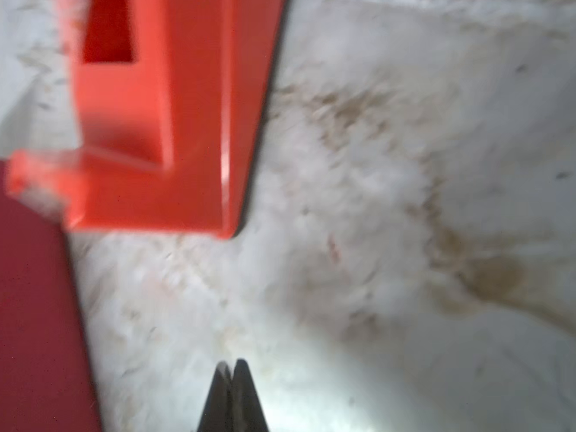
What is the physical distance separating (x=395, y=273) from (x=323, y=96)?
0.198 ft

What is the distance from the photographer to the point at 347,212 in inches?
4.11

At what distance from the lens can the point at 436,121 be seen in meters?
0.094

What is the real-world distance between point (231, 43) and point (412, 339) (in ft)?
0.330

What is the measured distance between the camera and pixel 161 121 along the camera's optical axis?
0.245 ft

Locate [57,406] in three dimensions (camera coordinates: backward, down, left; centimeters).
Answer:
(-14.0, 9.9, 12.6)

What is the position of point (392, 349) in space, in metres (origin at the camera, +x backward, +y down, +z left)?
(-0.101, 0.039, -0.031)

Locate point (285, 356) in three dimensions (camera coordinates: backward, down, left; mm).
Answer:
(-115, 50, 2)

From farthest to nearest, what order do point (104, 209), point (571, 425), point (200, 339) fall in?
point (200, 339) > point (571, 425) > point (104, 209)

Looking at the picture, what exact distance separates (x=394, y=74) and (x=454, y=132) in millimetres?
24

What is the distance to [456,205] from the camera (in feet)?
0.306

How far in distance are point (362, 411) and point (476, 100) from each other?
9.6 cm

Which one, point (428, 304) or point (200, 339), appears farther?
point (200, 339)

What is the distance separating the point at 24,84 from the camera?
0.642 ft

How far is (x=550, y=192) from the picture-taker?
0.283ft

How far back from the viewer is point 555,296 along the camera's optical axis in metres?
0.087

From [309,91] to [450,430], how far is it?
0.108 meters

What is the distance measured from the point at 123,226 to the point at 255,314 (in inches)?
2.60

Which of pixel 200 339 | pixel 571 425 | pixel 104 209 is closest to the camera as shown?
pixel 104 209

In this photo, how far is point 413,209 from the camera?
9.7 centimetres

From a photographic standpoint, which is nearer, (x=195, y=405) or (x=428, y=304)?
(x=428, y=304)

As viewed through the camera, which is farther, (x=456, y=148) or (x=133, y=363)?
(x=133, y=363)

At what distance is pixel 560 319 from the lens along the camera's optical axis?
8.7 cm
